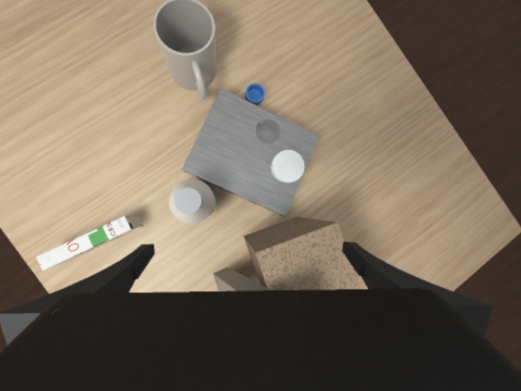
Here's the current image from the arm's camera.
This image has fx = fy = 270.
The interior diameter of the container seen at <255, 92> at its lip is 2.5 centimeters.
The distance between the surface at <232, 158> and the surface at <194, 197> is 12.7 centimeters.
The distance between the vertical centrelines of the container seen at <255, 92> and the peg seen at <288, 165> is 13.3 centimeters.
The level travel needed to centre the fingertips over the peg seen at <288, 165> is 11.9 centimeters.
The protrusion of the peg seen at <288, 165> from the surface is 1.6 centimeters.
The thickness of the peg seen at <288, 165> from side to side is 4.9 centimeters.
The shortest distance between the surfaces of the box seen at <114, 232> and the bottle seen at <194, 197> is 6.4 centimeters.
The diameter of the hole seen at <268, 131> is 3.9 centimeters.
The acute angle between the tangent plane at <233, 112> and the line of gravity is 90°.
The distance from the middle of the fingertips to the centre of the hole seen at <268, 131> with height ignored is 14.9 centimeters.
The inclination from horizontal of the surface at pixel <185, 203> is 0°.
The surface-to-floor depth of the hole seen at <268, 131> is 2.1 centimeters.
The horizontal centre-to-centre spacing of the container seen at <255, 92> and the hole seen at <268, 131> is 7.1 centimeters.
